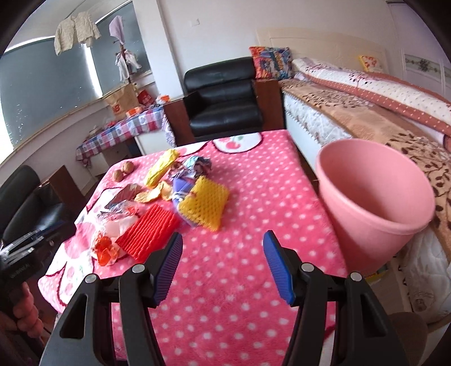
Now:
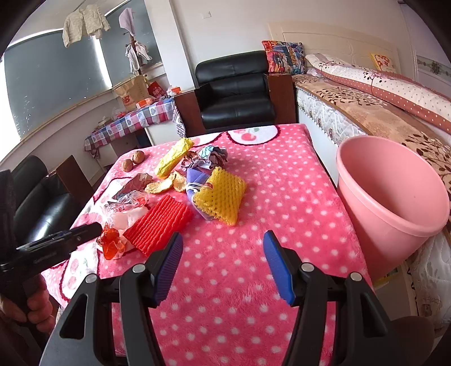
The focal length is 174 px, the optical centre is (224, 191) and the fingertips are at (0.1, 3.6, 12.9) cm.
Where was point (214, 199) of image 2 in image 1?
[198, 207]
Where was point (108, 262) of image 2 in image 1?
[102, 268]
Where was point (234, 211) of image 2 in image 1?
[217, 217]
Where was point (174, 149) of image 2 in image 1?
[161, 160]
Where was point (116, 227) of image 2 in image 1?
[108, 235]
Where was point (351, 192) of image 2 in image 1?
[329, 195]
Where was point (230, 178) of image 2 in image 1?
[213, 186]
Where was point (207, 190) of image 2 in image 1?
[191, 198]
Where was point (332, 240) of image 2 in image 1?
[310, 241]
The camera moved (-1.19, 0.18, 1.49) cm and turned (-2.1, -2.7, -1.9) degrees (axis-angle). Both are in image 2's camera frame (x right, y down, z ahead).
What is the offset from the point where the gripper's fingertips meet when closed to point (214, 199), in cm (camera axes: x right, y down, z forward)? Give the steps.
Match in image 1: (198, 207)
Lens distortion: small
With the camera's turn undone = (198, 207) rotated by (2.1, 2.7, 1.9) degrees = (206, 200)
Parallax in x = 206 − 214 = -8 px, too small to triangulate
Depth ≈ 21.0 cm
Right of the camera = (x − centre x) × depth ÷ focal length = (214 − 224) × 21.0 ÷ 174 = -1.2 cm
Down from the camera = (y − centre y) × depth ÷ focal length = (199 − 191) × 21.0 ÷ 174 = 1.0 cm
From the fingertips = (right, down, depth) − fingertips = (-1.2, 1.0, 21.0) − (0.1, 3.6, 12.9) = (-1.3, -2.6, 8.1) cm
Would closing now pinch that exact spot? no
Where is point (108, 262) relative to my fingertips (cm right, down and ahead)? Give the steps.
Match in image 1: (102, 268)
Lens distortion: too large to triangulate
Depth ≈ 19.5 cm
Right of the camera ≈ -16.8 cm
Down from the camera ≈ 10.3 cm
From the fingertips = (right, down, depth) − fingertips = (-16.8, 10.3, 19.5) − (0.1, 3.6, 12.9) = (-16.9, 6.7, 6.6) cm
Would closing now pinch that exact spot? no
